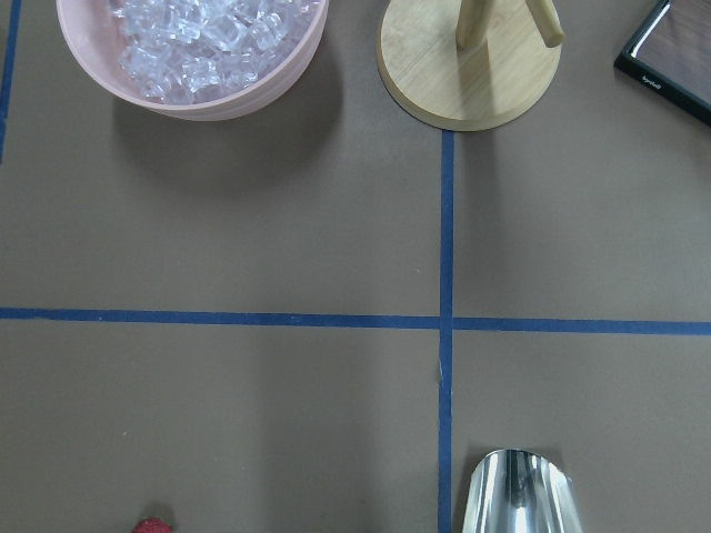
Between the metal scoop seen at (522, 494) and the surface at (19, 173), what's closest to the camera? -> The metal scoop seen at (522, 494).
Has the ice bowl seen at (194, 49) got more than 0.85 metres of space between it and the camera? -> No.
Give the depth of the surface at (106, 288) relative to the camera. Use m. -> 0.438 metres.
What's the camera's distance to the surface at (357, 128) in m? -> 0.435 metres.
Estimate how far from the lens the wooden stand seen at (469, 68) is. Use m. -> 0.419 metres.
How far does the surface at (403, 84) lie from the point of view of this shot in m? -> 0.422 metres.
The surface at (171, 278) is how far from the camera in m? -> 0.434 metres.
